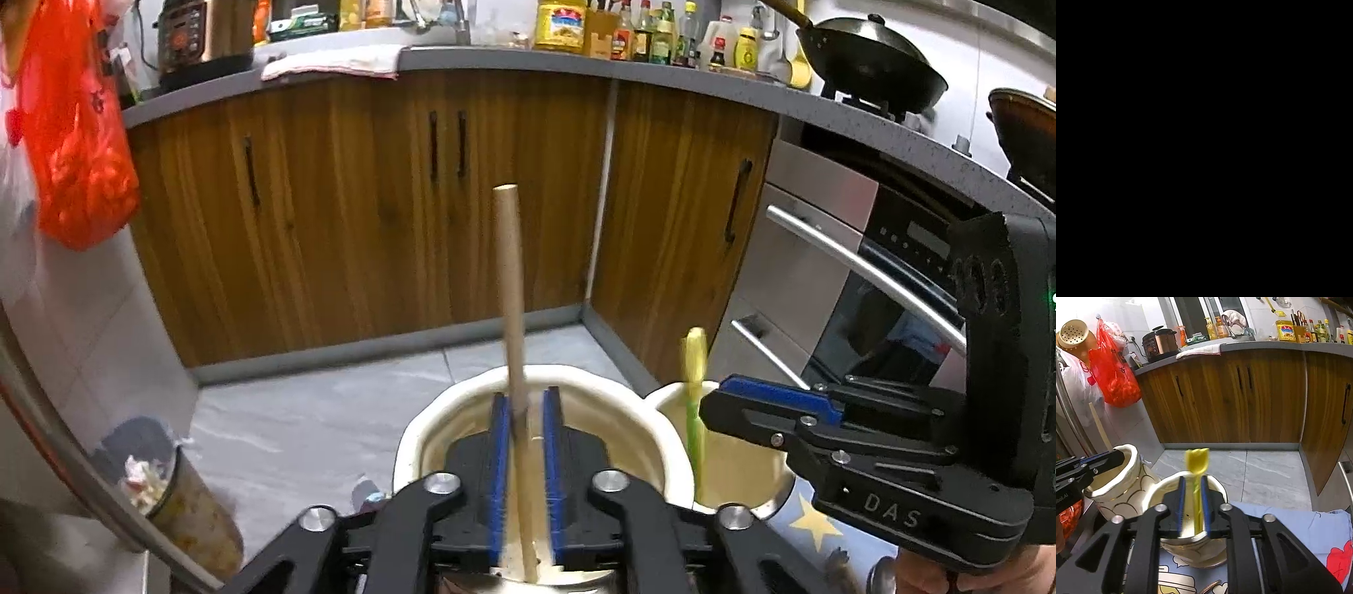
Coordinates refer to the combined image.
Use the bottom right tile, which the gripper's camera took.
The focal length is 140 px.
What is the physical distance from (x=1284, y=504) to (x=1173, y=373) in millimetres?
1089

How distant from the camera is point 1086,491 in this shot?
0.101m

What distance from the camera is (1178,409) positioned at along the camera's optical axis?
1.020 meters

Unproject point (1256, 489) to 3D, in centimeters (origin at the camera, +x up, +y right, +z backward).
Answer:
(-27.5, 33.5, -81.8)

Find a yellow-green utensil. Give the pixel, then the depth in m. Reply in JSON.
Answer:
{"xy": [1197, 461], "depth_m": 0.130}

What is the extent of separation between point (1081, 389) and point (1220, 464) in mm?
1000

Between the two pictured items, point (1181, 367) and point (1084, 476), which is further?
point (1181, 367)

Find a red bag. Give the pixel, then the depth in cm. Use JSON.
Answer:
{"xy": [1113, 372], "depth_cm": 62.2}

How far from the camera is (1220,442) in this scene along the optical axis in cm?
112.1

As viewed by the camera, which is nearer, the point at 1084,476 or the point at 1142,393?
the point at 1084,476

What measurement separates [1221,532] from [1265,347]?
85.9cm

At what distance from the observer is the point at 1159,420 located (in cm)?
113.2

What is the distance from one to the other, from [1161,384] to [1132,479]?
0.961 metres

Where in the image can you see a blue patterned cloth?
(1307,525)

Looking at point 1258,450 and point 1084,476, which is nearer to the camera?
point 1084,476

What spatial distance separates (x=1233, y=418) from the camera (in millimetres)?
953

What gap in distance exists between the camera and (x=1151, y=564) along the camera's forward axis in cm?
3.9

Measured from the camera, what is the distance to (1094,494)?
0.311 feet

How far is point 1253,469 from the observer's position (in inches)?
37.63

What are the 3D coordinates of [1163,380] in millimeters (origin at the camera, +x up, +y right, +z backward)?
(464, -281, -894)
